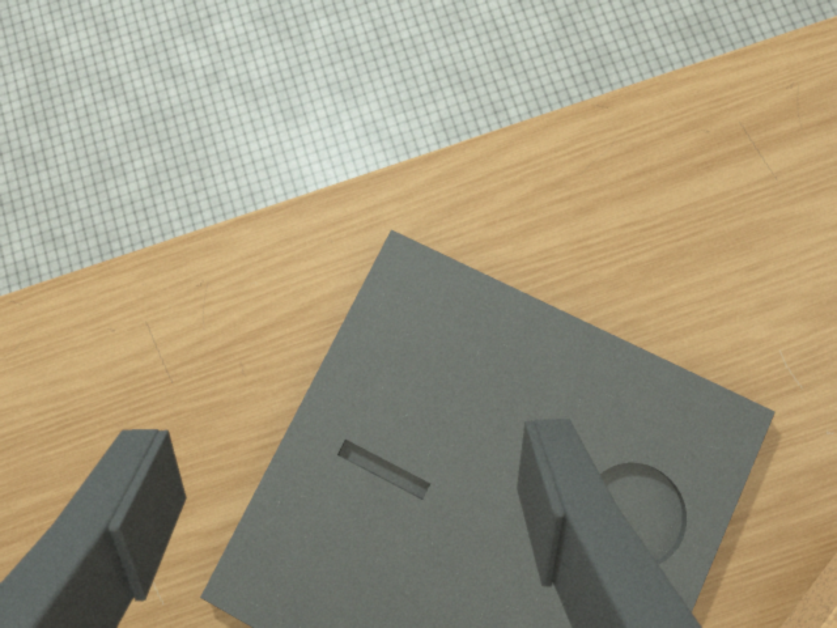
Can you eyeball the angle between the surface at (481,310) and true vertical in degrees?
90°

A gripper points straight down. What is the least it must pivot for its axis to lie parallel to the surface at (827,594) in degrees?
0°

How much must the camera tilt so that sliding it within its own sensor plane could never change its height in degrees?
9°

